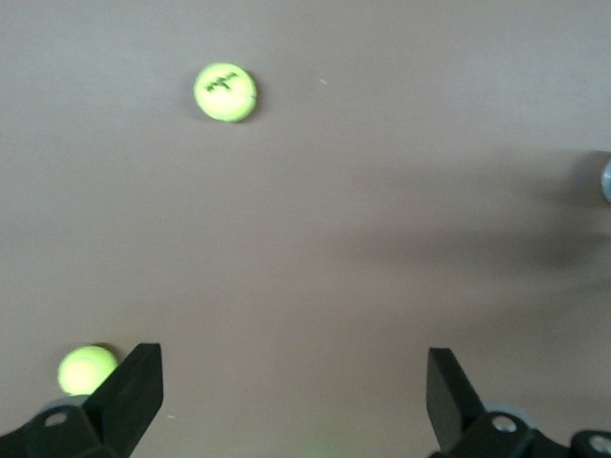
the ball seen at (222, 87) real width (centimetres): 7.2
